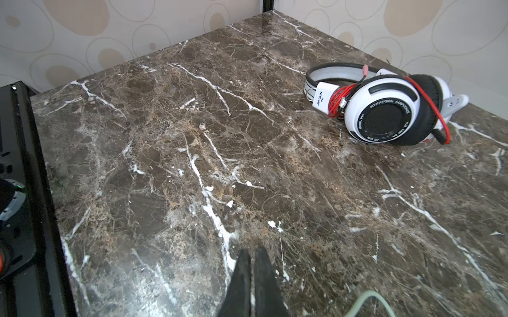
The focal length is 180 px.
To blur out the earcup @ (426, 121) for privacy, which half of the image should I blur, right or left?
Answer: Right.
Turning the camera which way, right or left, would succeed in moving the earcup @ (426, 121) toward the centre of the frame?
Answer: Right.
